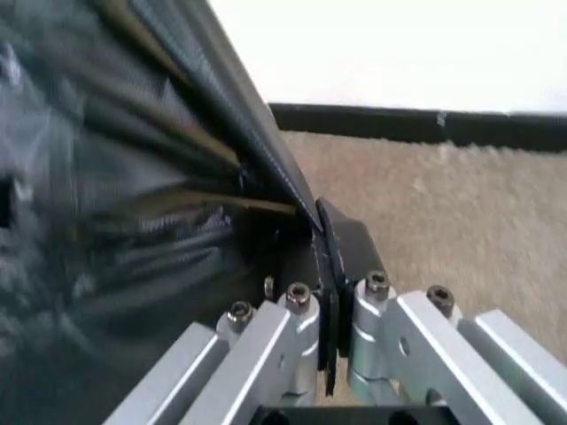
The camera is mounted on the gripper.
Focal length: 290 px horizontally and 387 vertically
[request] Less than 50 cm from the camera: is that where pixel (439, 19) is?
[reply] yes
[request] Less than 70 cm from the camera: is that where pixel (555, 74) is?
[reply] yes
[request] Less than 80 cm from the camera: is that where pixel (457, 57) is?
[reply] yes
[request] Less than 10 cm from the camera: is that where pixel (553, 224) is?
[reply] no
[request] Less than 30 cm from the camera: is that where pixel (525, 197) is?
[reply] no
